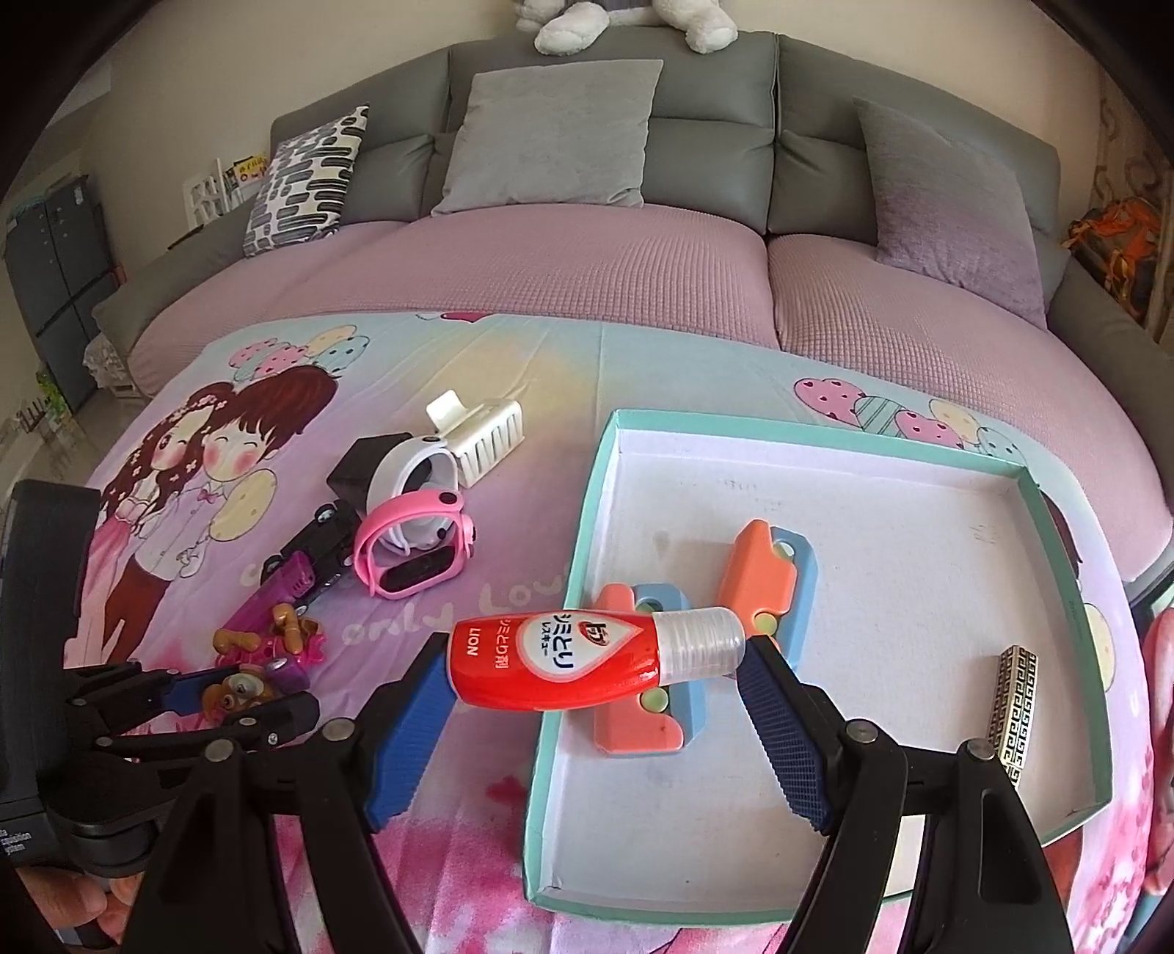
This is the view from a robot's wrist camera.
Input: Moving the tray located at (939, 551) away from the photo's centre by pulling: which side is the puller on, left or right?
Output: right
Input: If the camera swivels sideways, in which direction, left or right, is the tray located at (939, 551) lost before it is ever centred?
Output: left
